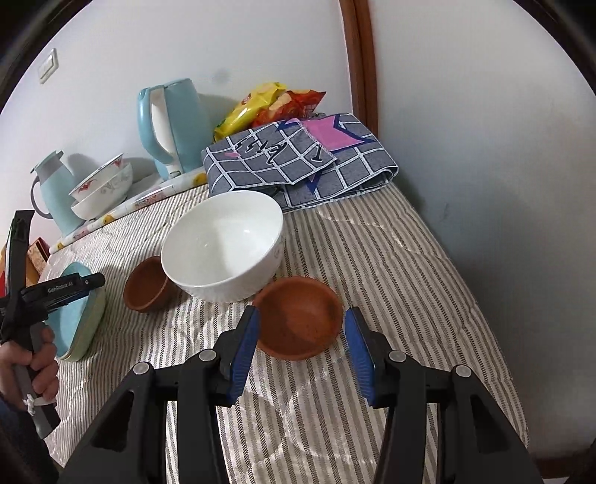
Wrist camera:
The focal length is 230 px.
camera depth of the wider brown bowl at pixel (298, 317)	7 inches
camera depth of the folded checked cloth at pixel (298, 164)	12 inches
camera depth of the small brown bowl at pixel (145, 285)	9 inches
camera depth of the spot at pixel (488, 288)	11 inches
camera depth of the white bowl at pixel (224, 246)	9 inches
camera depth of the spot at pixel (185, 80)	12 inches
